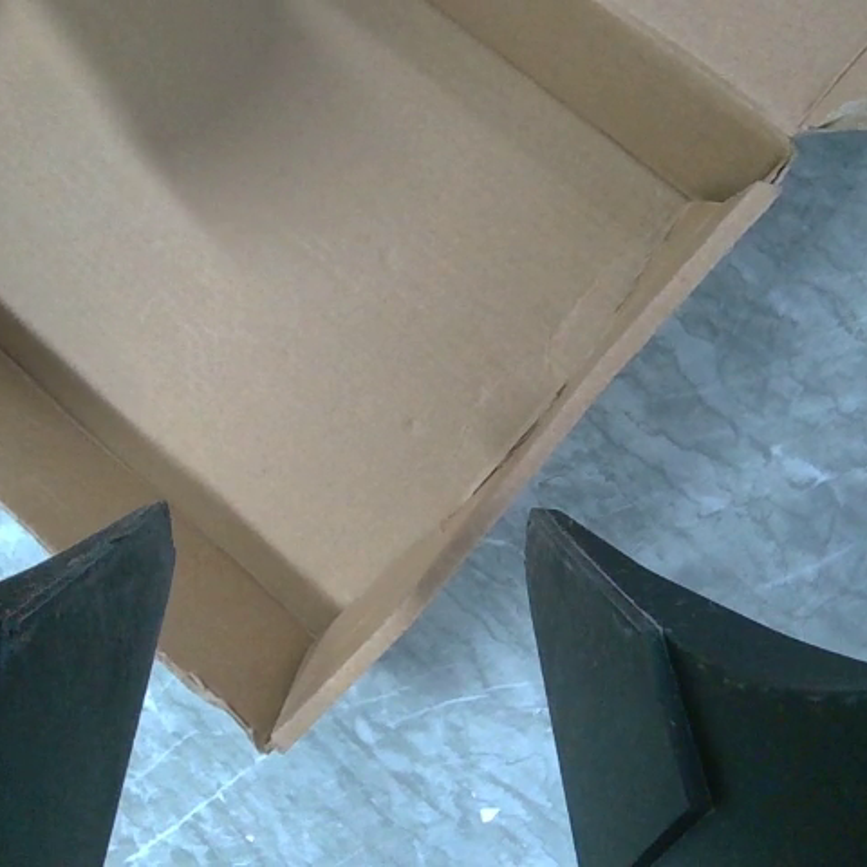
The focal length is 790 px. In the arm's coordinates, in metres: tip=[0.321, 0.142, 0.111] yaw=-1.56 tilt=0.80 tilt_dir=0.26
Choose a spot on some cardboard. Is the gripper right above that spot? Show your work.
Cardboard: at (244, 257)
Where the gripper would land: (441, 457)
Error right in the picture ≈ -0.064 m
Error up in the picture ≈ 0.063 m
Picture right, in the arm's axes = (cos(yaw), sin(yaw)) = (cos(-1.56), sin(-1.56)) = (0.011, -1.000)
Picture up, in the arm's axes = (-sin(yaw), cos(yaw)) = (1.000, 0.011)
Move = error right × picture right + error up × picture up = -0.064 × (0.011, -1.000) + 0.063 × (1.000, 0.011) = (0.062, 0.065) m
Target = tip + move = (0.321, 0.142) + (0.062, 0.065) = (0.383, 0.207) m
Distance to move = √(0.062² + 0.065²) = 0.090 m
Lined up (within 0.02 m)? 0.090 ≥ 0.02, so no
